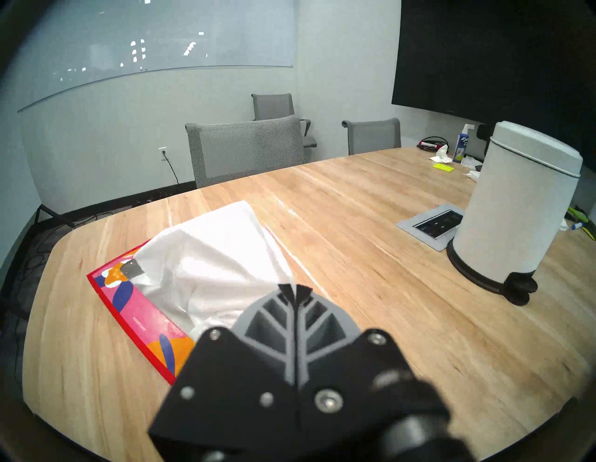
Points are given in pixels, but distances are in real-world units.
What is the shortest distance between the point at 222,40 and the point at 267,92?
668mm

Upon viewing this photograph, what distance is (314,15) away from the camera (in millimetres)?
1770

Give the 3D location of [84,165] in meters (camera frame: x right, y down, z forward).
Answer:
(-1.942, -0.587, 1.731)

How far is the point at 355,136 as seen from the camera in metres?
1.073

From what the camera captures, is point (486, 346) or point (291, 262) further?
point (291, 262)

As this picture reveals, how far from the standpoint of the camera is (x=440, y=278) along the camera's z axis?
0.386 m

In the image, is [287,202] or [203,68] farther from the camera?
[203,68]

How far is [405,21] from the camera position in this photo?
104.1 cm

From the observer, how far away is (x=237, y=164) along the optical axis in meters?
0.843

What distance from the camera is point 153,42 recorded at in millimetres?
1552

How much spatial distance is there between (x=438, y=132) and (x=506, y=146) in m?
1.197

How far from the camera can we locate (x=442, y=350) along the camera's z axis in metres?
0.274

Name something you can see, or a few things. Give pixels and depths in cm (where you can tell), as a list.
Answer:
- tissue (219,257)
- box (138,316): 17.9 cm

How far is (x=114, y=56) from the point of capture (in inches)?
56.77

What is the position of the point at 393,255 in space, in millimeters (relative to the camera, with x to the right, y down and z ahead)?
(193, 51, 441)

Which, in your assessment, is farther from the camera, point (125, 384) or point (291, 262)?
point (291, 262)

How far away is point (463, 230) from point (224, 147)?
2.535 feet

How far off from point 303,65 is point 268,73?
370 millimetres
